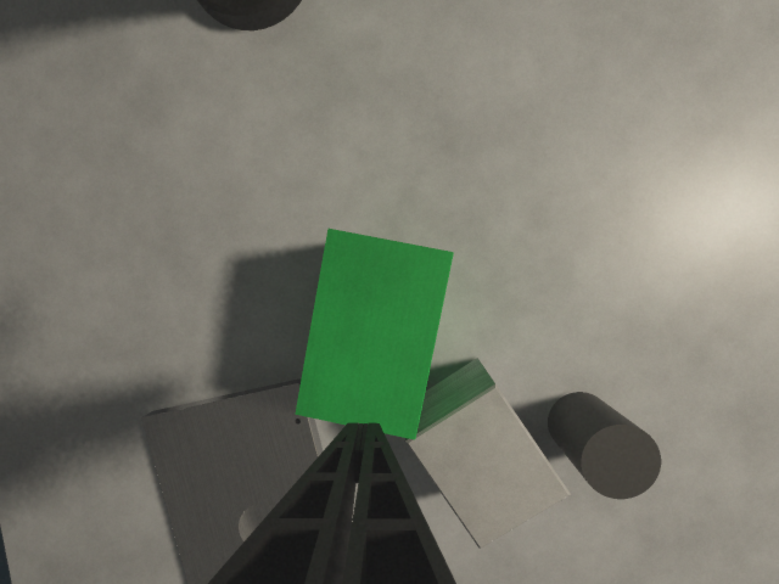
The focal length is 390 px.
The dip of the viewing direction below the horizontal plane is 85°.
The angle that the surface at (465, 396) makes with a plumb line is 1°.
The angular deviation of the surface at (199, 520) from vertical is 90°.
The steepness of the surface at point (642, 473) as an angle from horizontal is 0°.
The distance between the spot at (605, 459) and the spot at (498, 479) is 6.5 cm.
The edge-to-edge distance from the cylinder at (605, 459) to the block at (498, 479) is 1.2 cm.
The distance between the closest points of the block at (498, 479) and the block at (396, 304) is 0.9 cm.
